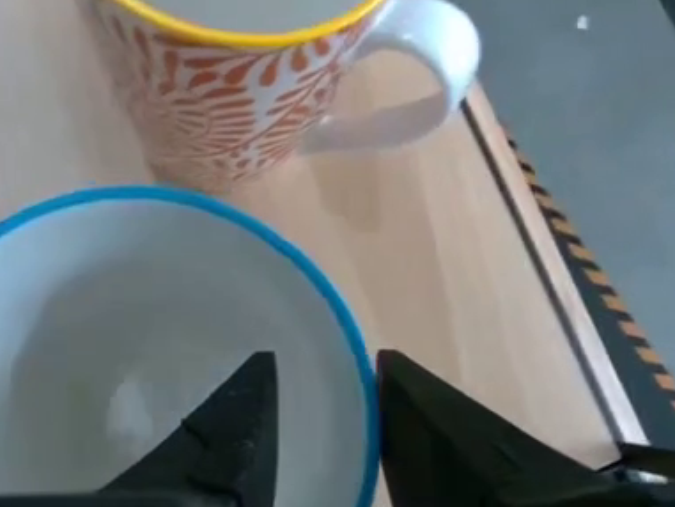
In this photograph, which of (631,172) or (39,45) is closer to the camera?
(39,45)

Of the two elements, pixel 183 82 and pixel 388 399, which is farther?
pixel 183 82

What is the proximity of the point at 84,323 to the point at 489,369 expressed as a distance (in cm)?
15.3

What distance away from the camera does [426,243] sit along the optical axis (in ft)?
0.752

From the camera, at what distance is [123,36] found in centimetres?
12.3

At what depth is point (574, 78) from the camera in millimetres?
1460

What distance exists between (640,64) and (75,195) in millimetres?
1697

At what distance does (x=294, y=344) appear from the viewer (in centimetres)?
11.4

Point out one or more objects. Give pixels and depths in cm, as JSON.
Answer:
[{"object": "orange-patterned mug", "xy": [229, 46], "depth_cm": 11.7}]

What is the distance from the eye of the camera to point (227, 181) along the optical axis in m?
0.207

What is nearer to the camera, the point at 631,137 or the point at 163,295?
the point at 163,295

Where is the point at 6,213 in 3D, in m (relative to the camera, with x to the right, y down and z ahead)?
(-0.120, -0.015, 0.197)

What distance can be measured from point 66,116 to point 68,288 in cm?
12.7

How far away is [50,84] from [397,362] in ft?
0.613

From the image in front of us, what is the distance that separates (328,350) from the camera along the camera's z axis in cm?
10.7

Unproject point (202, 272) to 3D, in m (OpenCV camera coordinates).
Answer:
(-0.028, 0.004, 0.115)

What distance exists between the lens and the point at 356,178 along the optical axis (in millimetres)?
231

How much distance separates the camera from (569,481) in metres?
0.063
